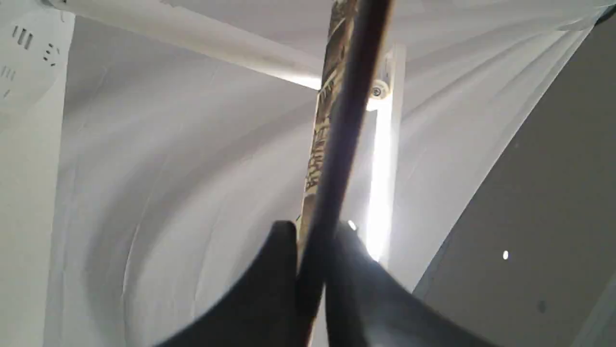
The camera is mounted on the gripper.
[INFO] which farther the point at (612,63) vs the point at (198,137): point at (612,63)
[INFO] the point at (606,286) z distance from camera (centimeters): 313
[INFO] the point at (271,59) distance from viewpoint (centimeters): 35
